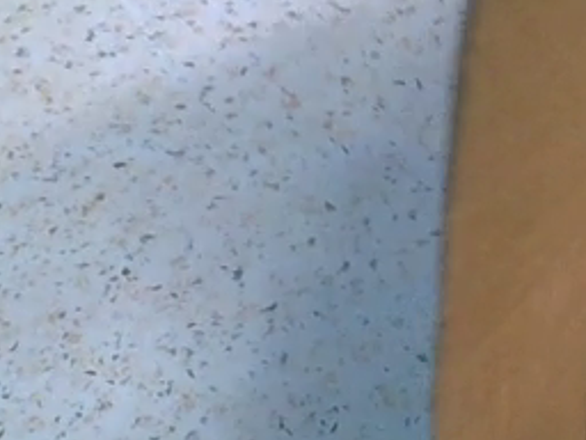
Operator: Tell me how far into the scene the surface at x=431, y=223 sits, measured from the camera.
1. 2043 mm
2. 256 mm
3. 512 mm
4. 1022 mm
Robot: 2. 256 mm
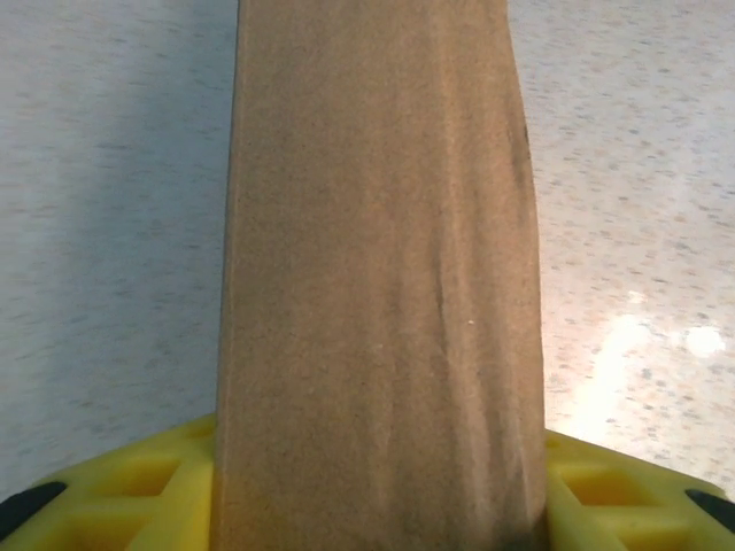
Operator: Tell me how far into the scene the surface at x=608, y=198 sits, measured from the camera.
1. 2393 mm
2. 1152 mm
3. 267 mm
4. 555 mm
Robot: 3. 267 mm
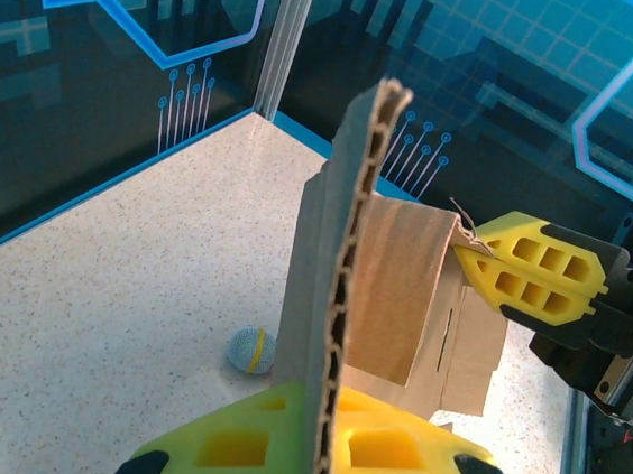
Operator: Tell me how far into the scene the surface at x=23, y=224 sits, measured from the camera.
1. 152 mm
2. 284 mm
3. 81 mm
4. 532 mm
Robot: 4. 532 mm
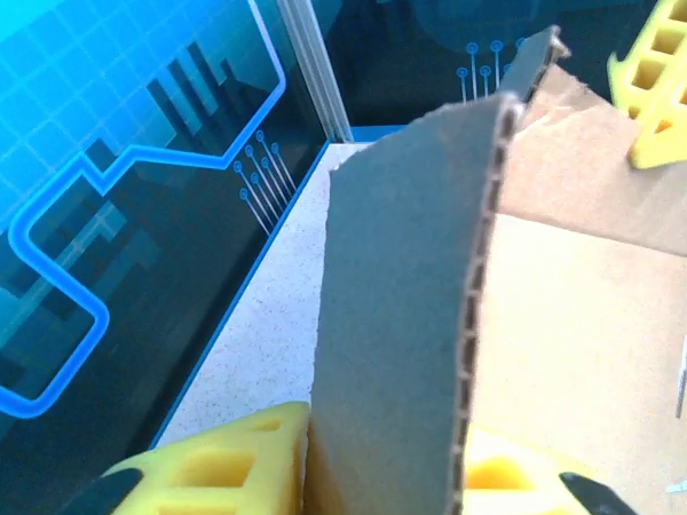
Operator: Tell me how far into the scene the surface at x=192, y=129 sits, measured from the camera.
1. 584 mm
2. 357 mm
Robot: 1. 584 mm
